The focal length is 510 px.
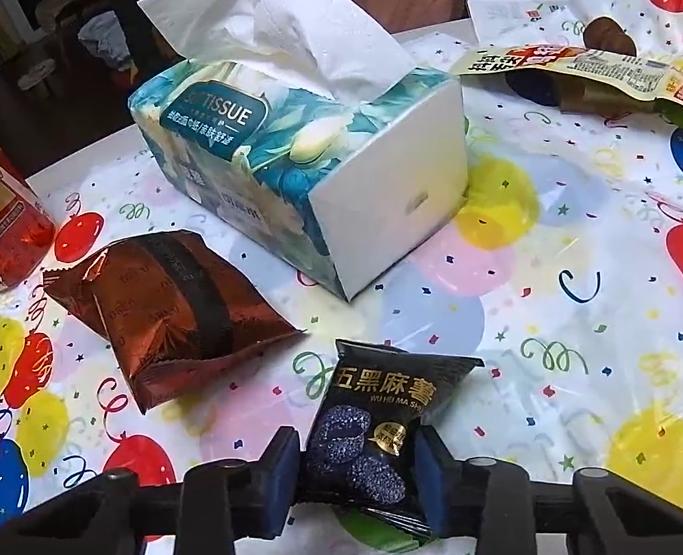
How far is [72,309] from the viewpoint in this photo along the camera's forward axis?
20.3 cm

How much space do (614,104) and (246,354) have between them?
0.794 feet

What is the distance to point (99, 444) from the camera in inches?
7.88

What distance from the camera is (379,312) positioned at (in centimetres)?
21.3

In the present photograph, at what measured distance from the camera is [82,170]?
1.152ft

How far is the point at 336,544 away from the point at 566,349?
109mm

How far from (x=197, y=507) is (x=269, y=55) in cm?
18.4

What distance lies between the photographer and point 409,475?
0.131m

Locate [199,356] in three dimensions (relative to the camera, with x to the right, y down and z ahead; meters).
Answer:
(-0.051, 0.028, 0.180)

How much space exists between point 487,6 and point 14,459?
449 millimetres

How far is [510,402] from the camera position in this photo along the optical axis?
0.173 metres

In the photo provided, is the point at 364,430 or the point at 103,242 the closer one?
the point at 364,430

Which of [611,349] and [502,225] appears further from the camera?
[502,225]

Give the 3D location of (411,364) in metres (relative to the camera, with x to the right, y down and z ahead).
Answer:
(0.021, 0.026, 0.151)

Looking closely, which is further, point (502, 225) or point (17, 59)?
point (17, 59)

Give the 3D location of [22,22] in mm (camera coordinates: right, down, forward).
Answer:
(-2859, -2346, 3547)

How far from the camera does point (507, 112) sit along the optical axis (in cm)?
28.6

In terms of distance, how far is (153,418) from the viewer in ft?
0.667

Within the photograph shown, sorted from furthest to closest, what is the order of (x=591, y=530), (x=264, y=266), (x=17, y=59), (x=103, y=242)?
1. (x=17, y=59)
2. (x=103, y=242)
3. (x=264, y=266)
4. (x=591, y=530)

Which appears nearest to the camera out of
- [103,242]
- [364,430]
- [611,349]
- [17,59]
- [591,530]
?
[591,530]

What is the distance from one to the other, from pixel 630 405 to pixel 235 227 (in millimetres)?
203

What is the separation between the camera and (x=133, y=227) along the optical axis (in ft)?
0.949
